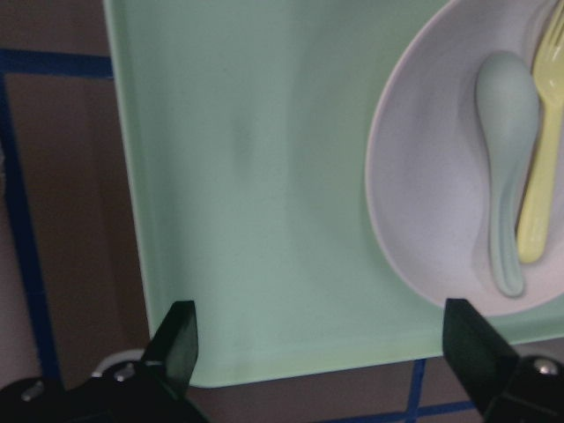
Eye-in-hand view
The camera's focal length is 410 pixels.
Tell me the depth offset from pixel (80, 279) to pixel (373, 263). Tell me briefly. Around 4.2 cm deeper.
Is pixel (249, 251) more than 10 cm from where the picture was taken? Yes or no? yes
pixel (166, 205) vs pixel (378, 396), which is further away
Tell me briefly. The more distant is pixel (378, 396).
